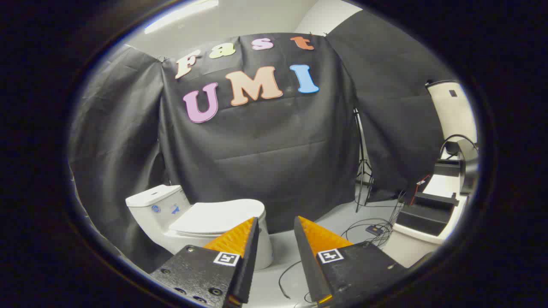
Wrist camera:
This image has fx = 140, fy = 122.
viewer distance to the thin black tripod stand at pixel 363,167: 872 millimetres.
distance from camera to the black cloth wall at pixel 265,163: 766 millimetres.
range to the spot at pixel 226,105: 739 millimetres.
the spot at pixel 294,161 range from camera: 779 millimetres.
